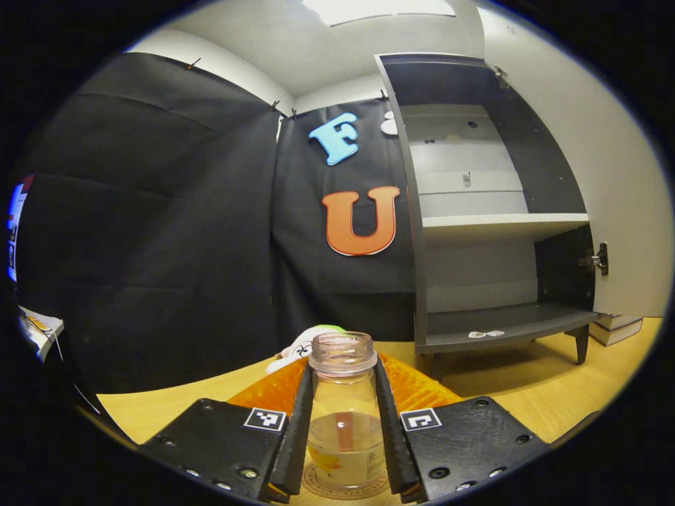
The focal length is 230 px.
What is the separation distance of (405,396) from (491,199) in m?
0.617

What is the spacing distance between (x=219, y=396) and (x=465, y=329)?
491mm

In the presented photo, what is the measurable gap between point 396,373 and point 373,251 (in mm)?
681

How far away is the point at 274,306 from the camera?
35.28 inches

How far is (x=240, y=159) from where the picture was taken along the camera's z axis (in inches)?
32.92

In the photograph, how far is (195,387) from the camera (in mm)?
335

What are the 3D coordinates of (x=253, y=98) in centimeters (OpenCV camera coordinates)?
(-47.2, -95.3, 88.2)

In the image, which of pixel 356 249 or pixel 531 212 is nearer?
pixel 531 212

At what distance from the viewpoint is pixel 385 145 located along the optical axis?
85.9 centimetres

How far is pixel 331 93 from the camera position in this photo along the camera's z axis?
148.3cm

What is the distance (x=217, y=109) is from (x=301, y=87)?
136.7 cm

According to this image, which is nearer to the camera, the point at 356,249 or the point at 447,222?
the point at 447,222

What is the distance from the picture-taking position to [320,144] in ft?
3.199

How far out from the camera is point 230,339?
0.715 metres

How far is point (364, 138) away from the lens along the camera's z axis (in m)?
0.902

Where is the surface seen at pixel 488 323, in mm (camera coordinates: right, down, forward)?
(277, 149, 329)

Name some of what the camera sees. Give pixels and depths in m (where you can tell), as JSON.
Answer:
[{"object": "round coaster", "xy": [346, 494]}, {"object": "clear bottle", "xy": [344, 422]}, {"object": "pale wooden table", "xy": [535, 393]}, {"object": "cabinet", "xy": [486, 225], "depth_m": 0.275}]

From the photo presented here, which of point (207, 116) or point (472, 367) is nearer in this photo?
point (472, 367)
